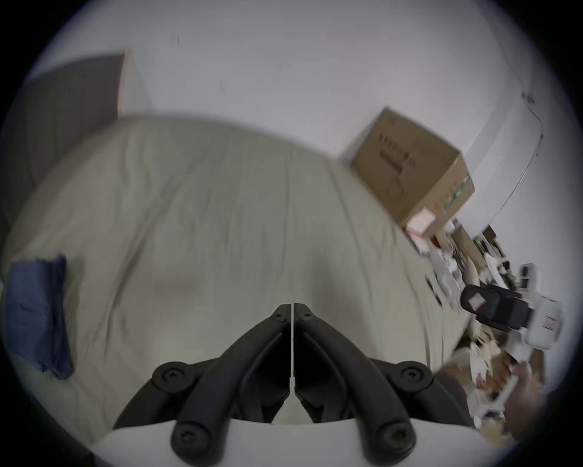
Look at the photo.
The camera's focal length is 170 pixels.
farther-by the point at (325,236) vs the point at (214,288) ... 19.2 cm
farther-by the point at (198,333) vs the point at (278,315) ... 8.4 cm
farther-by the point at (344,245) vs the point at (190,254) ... 18.9 cm
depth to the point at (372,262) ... 44.4 cm
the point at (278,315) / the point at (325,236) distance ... 34.2 cm
